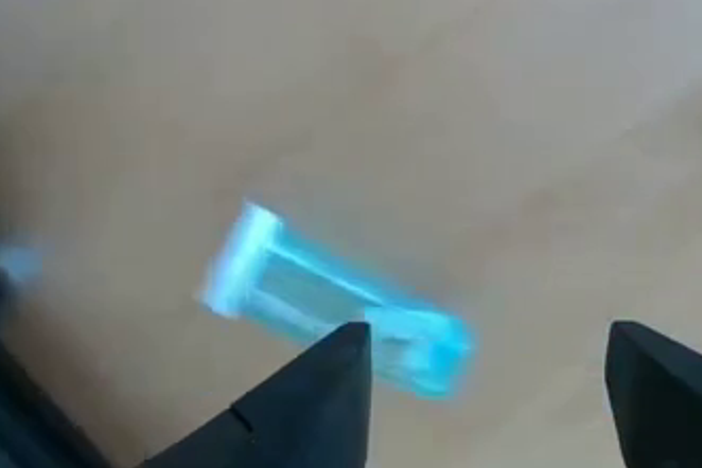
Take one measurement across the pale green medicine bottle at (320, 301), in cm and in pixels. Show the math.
Real size ≈ 7.5 cm
Edges: (218, 250), (465, 373)
Apparent size = √((465 - 218)² + (373 - 250)²) = 276 px
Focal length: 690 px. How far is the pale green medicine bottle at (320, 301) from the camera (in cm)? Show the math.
Depth = focal length · real size / apparent size = 690 · 7.5 / 276 = 18.8 cm
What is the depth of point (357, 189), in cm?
17.8
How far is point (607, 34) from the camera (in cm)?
17.4
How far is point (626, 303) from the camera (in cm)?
19.2
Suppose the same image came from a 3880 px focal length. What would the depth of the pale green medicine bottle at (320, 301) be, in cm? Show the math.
Depth = focal length · real size / apparent size = 3880 · 7.5 / 276 = 105.4 cm
